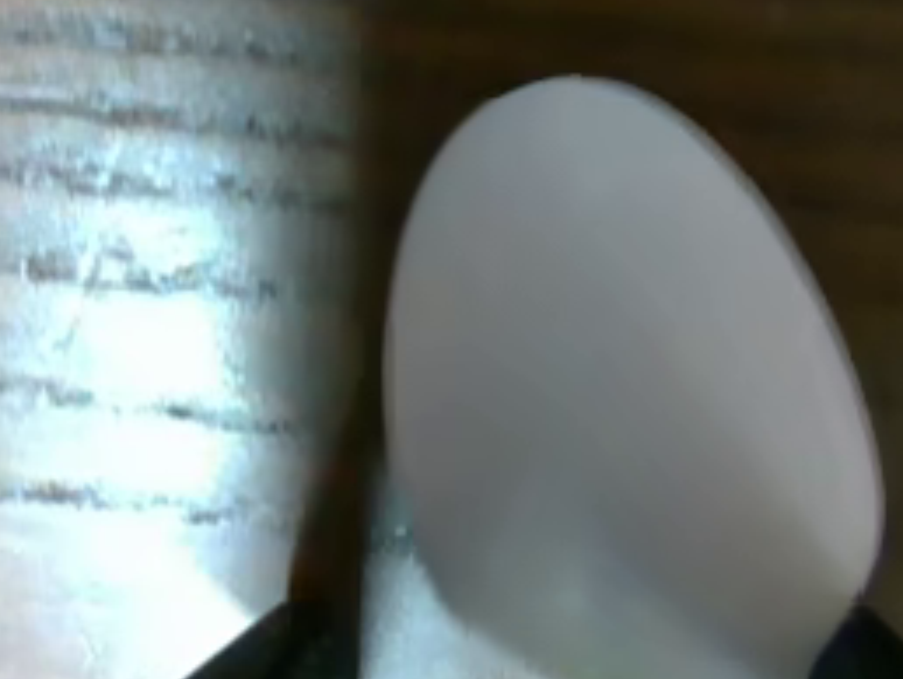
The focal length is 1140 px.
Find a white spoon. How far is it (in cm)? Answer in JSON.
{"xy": [631, 453], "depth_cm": 8.8}
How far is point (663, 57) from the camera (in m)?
0.077
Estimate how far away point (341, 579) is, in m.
0.094
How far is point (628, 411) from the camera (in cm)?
8.6
